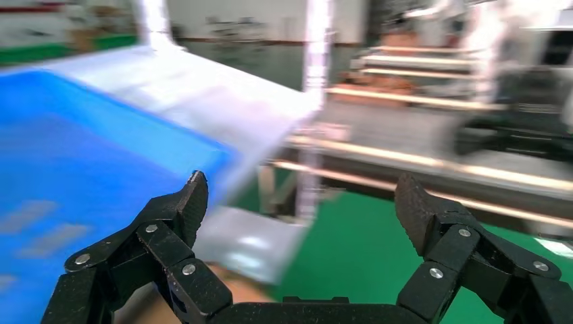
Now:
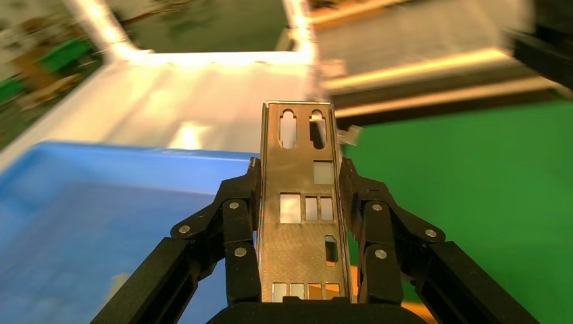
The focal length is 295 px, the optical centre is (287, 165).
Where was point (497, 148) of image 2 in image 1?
hidden
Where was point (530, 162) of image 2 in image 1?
hidden
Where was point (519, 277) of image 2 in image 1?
out of view
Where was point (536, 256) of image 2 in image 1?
out of view
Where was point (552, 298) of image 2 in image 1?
out of view
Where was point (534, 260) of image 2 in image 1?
out of view
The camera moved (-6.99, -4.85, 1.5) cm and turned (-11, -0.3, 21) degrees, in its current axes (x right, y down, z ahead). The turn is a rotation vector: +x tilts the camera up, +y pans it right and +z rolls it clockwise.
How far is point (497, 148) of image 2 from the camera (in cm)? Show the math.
In image 1: hidden, so can't triangulate
Estimated depth ~ 63.2 cm
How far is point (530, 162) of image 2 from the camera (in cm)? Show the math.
In image 1: hidden, so can't triangulate
Estimated depth ~ 58.5 cm
